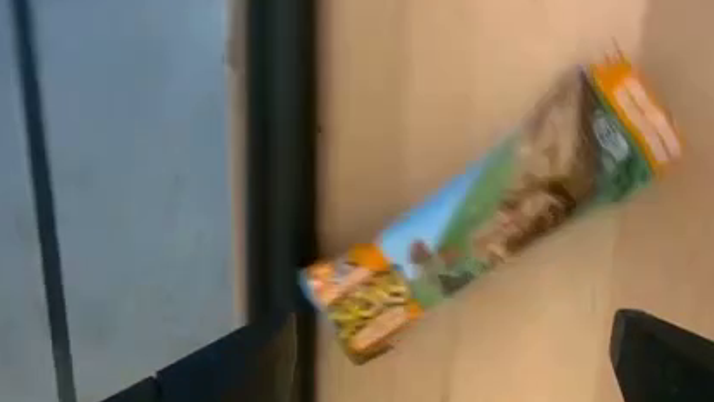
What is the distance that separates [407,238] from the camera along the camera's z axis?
176 mm

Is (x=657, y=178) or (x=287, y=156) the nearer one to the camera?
(x=657, y=178)

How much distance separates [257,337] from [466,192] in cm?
9.4

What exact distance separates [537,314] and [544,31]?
3.41 inches

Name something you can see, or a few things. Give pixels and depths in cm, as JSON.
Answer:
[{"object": "black frame rail", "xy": [281, 133], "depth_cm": 19.0}]

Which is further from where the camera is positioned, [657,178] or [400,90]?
[400,90]

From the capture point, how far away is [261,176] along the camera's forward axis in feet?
0.628

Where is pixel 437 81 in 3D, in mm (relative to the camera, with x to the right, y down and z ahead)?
(26, -38, 181)

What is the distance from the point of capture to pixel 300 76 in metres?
0.190

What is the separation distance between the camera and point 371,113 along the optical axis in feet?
0.627

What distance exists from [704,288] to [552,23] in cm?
8.9

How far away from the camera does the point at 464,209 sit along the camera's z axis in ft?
0.550

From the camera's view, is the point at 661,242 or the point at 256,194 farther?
the point at 256,194

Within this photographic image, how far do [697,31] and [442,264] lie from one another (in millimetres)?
95

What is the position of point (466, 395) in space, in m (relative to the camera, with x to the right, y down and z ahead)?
(0.038, 0.067, 0.186)

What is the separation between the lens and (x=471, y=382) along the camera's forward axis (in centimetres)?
18.5

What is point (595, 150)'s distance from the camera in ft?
0.501

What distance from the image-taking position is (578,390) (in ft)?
0.558
